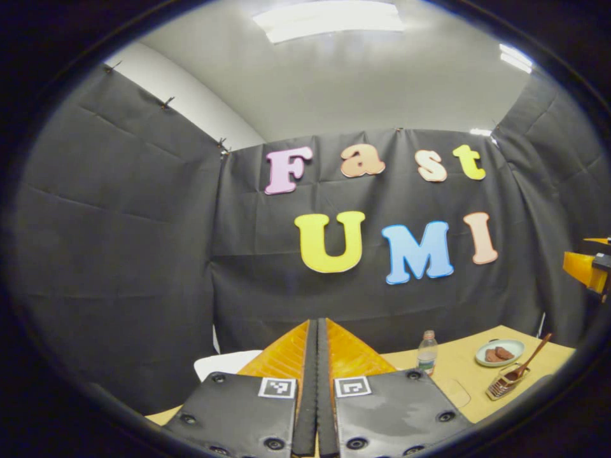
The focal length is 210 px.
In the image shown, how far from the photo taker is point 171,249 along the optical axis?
2.973 ft

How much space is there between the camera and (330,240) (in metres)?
0.979

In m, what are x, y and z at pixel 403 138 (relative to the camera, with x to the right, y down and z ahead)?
(0.589, -0.630, 1.025)

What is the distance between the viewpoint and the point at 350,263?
91.4 cm

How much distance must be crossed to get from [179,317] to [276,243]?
0.717 meters

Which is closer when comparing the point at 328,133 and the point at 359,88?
the point at 328,133

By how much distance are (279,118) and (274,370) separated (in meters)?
3.277

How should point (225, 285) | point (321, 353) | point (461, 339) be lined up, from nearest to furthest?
point (321, 353)
point (461, 339)
point (225, 285)

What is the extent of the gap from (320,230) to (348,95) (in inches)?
88.31

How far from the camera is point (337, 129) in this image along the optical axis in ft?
8.995

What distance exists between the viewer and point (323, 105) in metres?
2.299

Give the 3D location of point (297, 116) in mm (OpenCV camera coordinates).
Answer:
(-136, -1882, 2579)

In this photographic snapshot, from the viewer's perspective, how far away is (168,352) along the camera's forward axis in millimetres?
662

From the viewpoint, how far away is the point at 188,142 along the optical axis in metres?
1.060

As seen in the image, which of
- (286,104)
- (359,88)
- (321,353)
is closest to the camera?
(321,353)

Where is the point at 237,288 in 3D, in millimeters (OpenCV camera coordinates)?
(-380, 374, 1043)

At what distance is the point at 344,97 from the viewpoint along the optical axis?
207.8 centimetres

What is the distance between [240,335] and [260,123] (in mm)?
3196

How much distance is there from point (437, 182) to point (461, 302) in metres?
0.699

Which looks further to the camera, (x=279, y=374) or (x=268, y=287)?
(x=268, y=287)

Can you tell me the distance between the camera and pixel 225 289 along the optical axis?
1.064m

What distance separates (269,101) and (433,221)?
2.717 meters

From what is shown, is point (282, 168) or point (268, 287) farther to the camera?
point (282, 168)
